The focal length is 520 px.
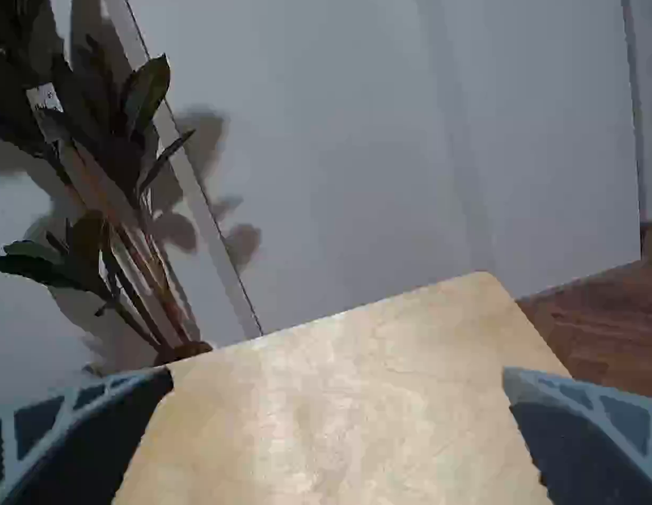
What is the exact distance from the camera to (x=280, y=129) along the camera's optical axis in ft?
5.020

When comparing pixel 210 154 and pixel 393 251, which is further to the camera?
pixel 393 251

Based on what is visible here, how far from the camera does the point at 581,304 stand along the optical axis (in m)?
1.491

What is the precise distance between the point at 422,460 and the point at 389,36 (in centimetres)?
135.3

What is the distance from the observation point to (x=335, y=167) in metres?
1.590

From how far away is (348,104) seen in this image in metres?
1.509

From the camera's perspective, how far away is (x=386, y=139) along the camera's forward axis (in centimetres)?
156.3

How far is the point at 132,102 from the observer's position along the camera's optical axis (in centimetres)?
122.5

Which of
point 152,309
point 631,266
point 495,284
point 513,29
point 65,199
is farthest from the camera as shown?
point 631,266

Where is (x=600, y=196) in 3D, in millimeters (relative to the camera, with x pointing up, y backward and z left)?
(165, -1489, -830)

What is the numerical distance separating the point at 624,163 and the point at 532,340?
1.349 metres

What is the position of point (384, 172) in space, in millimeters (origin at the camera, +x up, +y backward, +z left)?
(252, -1604, -183)

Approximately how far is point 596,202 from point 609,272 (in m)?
0.244

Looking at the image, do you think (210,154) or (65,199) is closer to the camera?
(65,199)

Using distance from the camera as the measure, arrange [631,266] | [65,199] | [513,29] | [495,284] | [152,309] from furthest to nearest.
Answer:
[631,266] → [152,309] → [65,199] → [513,29] → [495,284]

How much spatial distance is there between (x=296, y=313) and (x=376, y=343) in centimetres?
140.0

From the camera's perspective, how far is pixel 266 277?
174.0 centimetres

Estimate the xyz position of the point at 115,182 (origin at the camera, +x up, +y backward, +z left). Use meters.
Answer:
(0.177, -1.297, 0.540)

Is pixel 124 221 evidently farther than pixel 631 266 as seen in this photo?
No

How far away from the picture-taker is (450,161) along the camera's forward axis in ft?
5.254

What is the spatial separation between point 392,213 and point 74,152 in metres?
0.948

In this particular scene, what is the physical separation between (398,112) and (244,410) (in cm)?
128.5

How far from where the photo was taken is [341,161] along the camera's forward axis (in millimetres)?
1582
